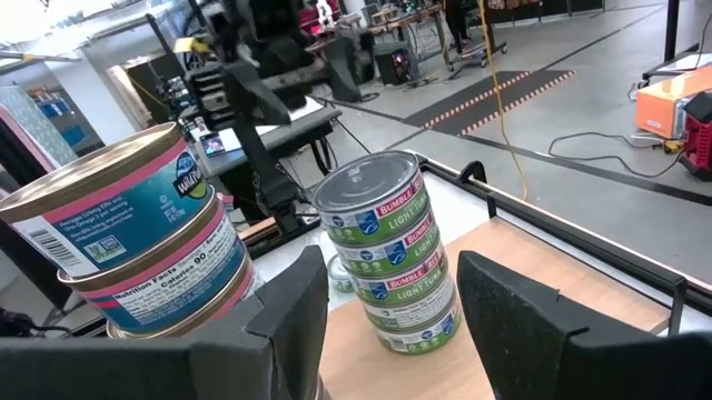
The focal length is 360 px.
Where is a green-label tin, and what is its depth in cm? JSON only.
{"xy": [398, 289], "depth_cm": 27.3}
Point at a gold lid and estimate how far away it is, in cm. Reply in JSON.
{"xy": [109, 162], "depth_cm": 15.5}
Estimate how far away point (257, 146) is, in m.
0.77
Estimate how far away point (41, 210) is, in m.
0.14
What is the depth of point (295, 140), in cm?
118.6
